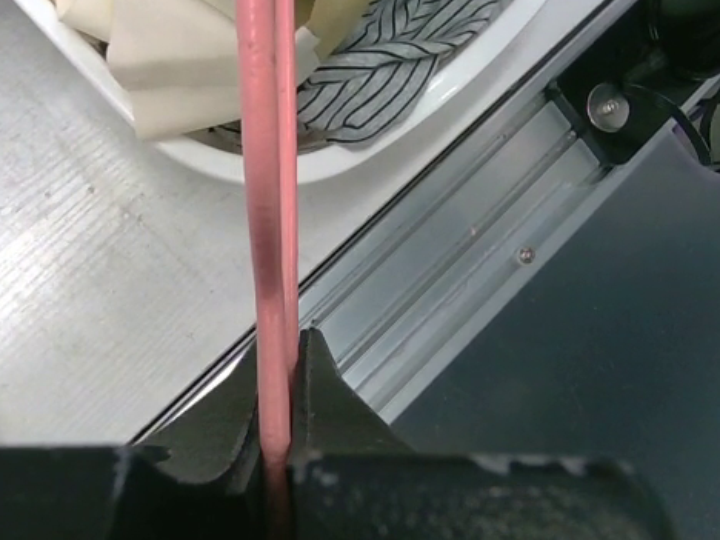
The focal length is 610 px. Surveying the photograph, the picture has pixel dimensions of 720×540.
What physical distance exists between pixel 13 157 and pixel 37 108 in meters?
0.027

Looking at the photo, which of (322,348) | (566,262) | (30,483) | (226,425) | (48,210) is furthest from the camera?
(566,262)

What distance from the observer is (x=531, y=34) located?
37.2 cm

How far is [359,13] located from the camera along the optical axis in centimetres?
19.8

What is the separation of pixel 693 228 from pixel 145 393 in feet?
1.156

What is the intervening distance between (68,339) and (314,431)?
0.249m

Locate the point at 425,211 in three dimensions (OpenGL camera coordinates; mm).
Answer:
(37, 33, -349)

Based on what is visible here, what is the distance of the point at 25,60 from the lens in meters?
0.286

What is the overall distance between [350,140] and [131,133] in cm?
13.0

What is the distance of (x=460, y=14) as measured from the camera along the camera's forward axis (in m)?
0.273

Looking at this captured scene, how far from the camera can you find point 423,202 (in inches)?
13.72

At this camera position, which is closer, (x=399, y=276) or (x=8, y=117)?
(x=8, y=117)

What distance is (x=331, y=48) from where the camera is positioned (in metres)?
0.200

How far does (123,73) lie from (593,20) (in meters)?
0.305

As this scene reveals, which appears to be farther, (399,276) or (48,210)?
(399,276)

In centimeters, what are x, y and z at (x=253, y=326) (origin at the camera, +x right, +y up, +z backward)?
(-5.7, -3.0, -31.8)

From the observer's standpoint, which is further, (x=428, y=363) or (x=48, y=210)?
(x=428, y=363)

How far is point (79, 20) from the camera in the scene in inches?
7.85

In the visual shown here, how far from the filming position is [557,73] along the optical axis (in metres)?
0.370

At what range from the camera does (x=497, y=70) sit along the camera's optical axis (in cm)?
36.4

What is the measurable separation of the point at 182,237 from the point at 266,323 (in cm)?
23.7

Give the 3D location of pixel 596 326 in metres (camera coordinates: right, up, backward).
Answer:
(0.145, -0.035, -0.381)

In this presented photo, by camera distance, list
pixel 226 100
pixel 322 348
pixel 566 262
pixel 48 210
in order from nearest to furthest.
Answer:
pixel 322 348 → pixel 226 100 → pixel 48 210 → pixel 566 262
